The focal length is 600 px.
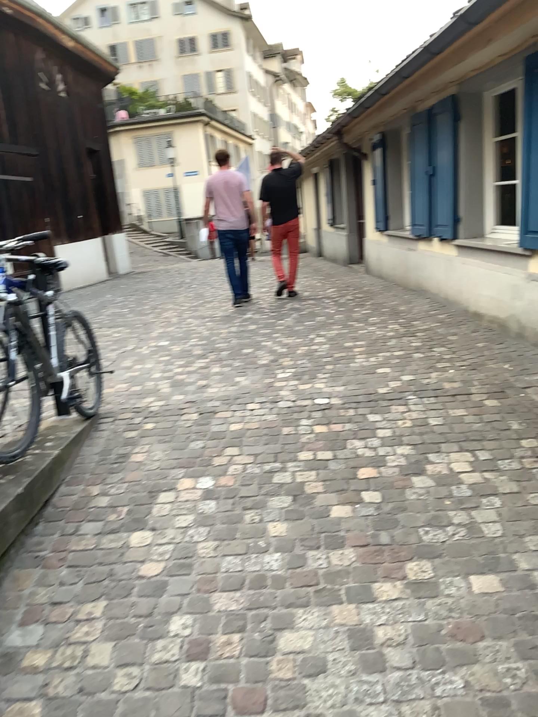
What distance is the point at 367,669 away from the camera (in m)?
1.72

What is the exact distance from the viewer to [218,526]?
2.46m

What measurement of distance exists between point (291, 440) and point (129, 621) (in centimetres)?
140

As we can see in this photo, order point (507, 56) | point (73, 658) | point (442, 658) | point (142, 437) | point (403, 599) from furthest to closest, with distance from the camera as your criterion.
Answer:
point (507, 56)
point (142, 437)
point (403, 599)
point (73, 658)
point (442, 658)

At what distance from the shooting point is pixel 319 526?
2406mm

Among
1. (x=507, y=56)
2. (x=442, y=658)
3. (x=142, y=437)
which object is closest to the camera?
(x=442, y=658)

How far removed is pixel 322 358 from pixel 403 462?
1.78 metres

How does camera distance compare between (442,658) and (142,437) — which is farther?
(142,437)

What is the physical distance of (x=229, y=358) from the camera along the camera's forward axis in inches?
187

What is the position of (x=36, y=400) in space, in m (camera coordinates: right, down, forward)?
(-1.03, 0.20, 2.65)

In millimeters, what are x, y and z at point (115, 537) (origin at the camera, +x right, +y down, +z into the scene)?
(-636, 743, 2451)

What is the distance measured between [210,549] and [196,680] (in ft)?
2.06

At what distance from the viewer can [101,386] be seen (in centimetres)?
342

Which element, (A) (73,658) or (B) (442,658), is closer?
(B) (442,658)

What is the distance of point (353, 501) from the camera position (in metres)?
2.56

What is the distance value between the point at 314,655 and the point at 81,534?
3.83 feet

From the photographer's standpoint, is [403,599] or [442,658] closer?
[442,658]

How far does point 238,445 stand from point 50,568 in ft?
3.78

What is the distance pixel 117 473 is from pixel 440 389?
77.8 inches

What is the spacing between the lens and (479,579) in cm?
203

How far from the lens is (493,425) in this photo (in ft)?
10.2

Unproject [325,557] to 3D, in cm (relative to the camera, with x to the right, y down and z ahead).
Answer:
(20, 75, 222)

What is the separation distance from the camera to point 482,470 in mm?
2688
